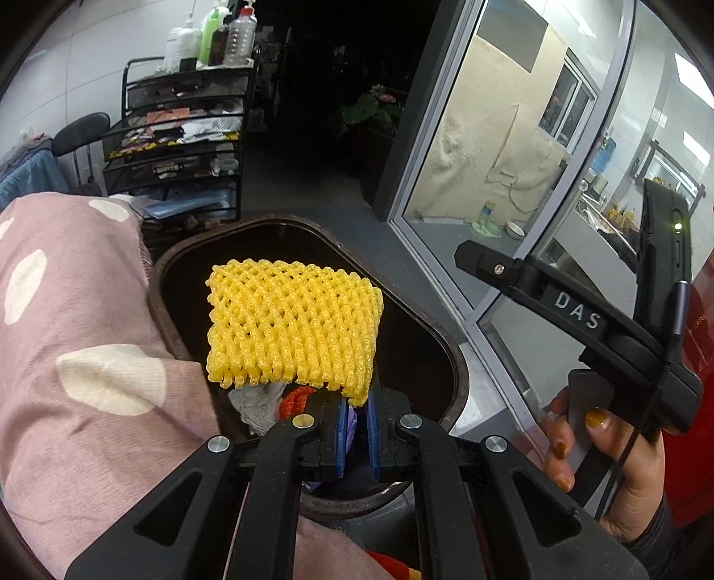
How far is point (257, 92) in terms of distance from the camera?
84.22 inches

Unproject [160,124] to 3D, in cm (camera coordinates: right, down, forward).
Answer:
(-40.6, -35.9, 36.4)

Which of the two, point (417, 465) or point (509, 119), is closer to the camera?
point (417, 465)

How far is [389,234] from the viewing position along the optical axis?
1578 mm

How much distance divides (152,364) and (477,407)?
1049mm

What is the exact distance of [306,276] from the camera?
0.102 metres

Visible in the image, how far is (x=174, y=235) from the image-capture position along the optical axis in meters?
0.523

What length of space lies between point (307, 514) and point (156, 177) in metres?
0.612

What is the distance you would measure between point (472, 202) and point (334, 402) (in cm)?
194.0

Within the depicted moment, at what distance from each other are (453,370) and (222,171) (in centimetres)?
56.4

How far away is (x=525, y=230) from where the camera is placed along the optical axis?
7.027ft

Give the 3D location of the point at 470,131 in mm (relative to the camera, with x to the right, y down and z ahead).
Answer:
(632, -946, 1249)

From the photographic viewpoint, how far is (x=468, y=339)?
112.9 cm

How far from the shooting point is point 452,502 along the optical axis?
1.81 inches

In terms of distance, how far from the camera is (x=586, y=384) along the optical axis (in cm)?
10.6

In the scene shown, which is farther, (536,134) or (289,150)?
(289,150)

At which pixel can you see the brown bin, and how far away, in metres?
(451,357), 0.242 metres

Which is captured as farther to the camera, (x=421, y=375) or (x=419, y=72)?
(x=419, y=72)

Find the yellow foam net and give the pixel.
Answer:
[292, 326]
